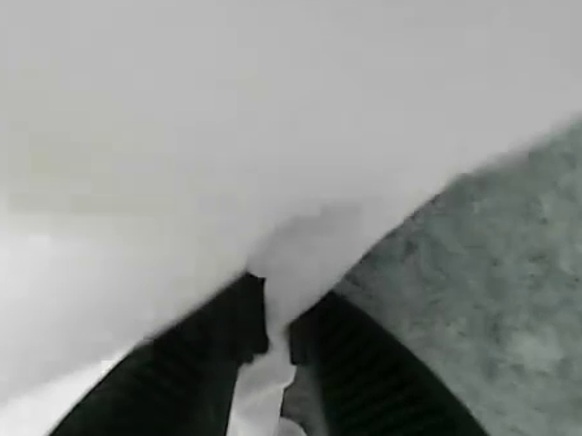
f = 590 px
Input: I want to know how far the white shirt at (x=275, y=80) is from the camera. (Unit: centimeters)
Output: Looks like 9.5cm.
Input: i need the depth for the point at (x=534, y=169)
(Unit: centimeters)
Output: Roughly 9.1cm.
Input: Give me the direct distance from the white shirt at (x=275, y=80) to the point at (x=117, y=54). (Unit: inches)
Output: About 1.0in, straight-line.
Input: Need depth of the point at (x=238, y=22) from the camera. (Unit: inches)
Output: About 3.5in.
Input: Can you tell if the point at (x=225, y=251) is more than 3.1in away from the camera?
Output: yes
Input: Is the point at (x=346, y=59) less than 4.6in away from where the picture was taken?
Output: yes
